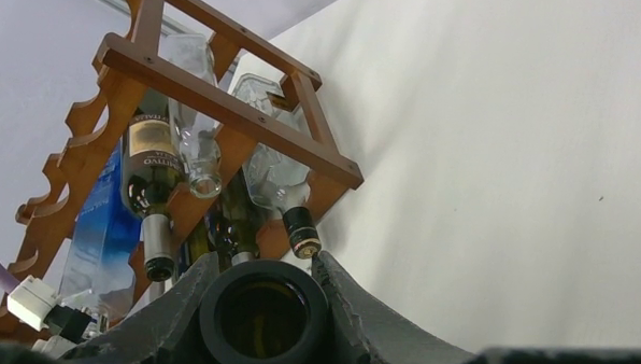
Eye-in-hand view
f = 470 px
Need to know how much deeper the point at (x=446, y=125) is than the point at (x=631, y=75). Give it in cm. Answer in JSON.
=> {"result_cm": 10.7}
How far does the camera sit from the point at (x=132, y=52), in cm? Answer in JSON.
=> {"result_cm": 35.4}
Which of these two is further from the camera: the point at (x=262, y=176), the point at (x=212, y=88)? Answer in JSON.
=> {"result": "point at (x=262, y=176)"}
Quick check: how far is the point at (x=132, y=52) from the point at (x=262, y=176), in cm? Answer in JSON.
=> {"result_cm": 19.7}
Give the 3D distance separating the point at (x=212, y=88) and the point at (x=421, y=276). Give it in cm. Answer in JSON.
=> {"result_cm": 23.3}
